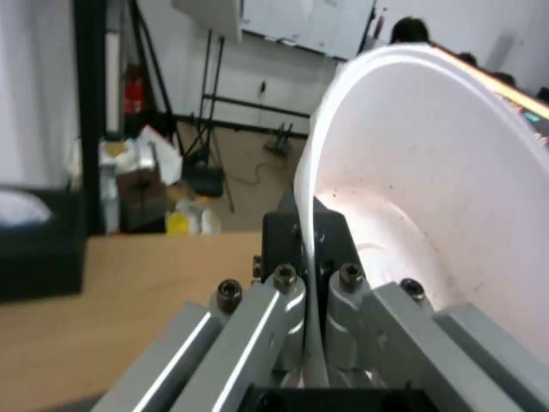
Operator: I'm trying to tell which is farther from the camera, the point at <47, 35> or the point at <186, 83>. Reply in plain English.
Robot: My answer is the point at <186, 83>.
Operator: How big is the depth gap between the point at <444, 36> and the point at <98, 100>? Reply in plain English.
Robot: 2.845 metres behind.
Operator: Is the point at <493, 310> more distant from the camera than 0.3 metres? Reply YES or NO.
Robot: NO
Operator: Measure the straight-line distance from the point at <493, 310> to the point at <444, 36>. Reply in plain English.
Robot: About 4.121 metres apart.
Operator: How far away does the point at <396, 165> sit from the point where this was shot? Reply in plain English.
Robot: Close to 0.231 metres.
